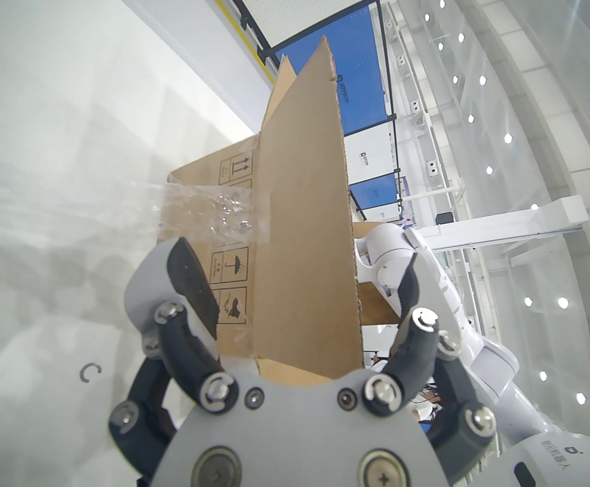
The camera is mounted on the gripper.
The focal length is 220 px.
I want to know how far point (489, 145) is from the camera. Round it. Tell me briefly. Depth: 4.9 meters.
dist point (408, 165) to point (309, 281)? Round it. Tell me briefly. Just about 6.6 meters.
what depth is point (456, 122) at
Round it. Tell me briefly. That's 5.6 meters.
What is the distance between the camera and point (529, 180)? Round it. Tell me briefly. Roughly 4.1 meters from the viewpoint.
How far does the camera sit from point (452, 17)? Round it. Tell me briefly. Close to 4.9 meters.
How far from the camera would you say point (302, 14) is? Round it. Tell me briefly. Point (302, 14) sits about 1.8 meters away.
Given 10 meters, is point (408, 165) nearer the camera than that? Return a boolean. True
